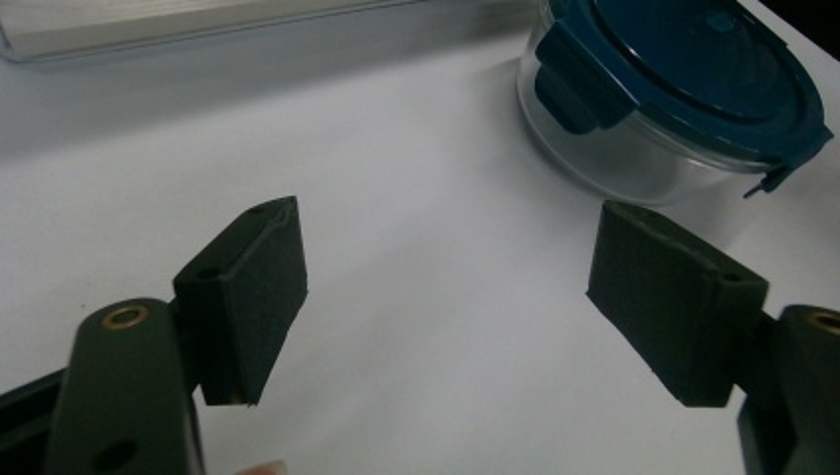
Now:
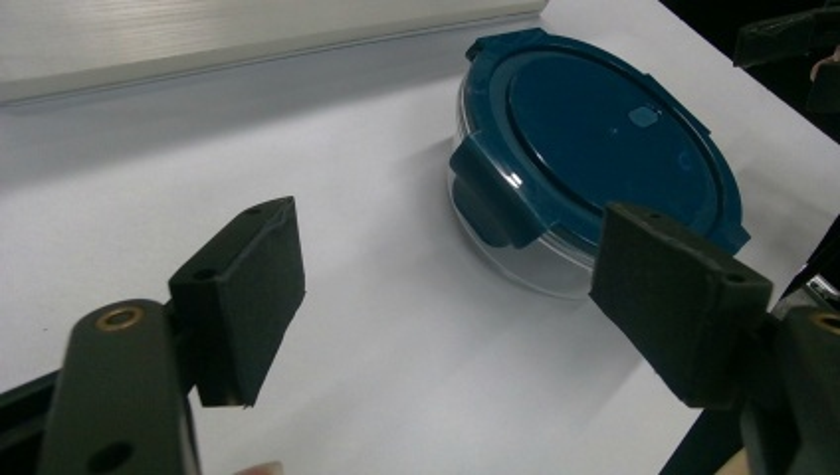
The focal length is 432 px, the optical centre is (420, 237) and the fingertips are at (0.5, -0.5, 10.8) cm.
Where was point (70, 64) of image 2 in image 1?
[99, 14]
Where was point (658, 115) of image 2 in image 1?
[734, 23]
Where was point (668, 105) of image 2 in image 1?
[741, 14]
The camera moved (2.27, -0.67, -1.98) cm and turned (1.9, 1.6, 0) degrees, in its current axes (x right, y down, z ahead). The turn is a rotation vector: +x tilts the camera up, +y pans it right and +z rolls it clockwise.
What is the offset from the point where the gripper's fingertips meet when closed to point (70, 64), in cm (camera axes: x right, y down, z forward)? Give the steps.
Same point in image 1: (99, 14)
Lens distortion: small
With the camera's turn undone = (99, 14) rotated by (-1.9, -1.6, 0) degrees = (85, 27)
Parallax in y = 27 - 64 = -37 px
Pixels from centre = 27 - 237 = -210 px
Depth = (focal length × move down - pixels from centre × move ahead) / parallax = (432 × (-0.67) - (-210) × (-1.98)) / (-37) = (-289.44 - 415.8) / (-37) = -705.24 / (-37) = 19.1 cm
Right of the camera ≈ -15.7 cm
Down from the camera ≈ -7.8 cm
From the fingertips = (right, down, depth) - fingertips = (-15.7, -7.8, 19.1) - (0.5, -0.5, 10.8) = (-16.2, -7.3, 8.3) cm
Between the fingers? no
